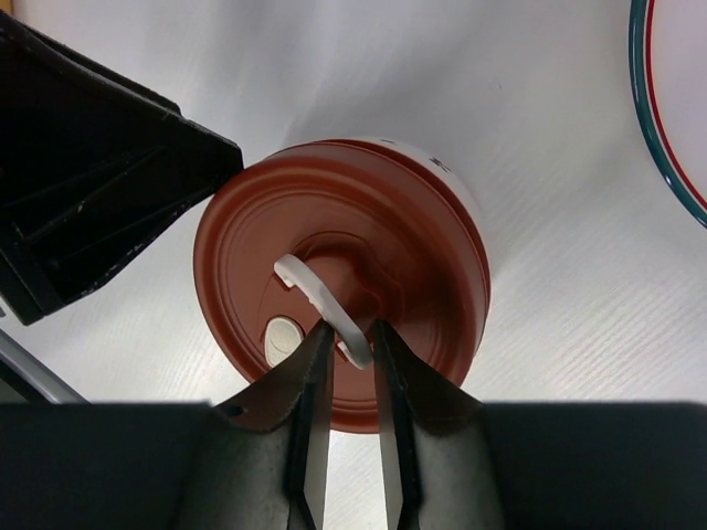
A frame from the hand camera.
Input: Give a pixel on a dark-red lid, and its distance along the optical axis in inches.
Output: (x=409, y=220), 5 in
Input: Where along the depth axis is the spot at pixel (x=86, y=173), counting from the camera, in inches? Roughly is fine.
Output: 4
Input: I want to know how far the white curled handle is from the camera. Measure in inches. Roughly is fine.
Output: 5
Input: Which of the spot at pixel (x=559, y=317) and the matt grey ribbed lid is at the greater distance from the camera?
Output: can't see any matt grey ribbed lid
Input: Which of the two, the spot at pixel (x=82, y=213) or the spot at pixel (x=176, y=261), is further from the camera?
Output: spot at pixel (x=176, y=261)
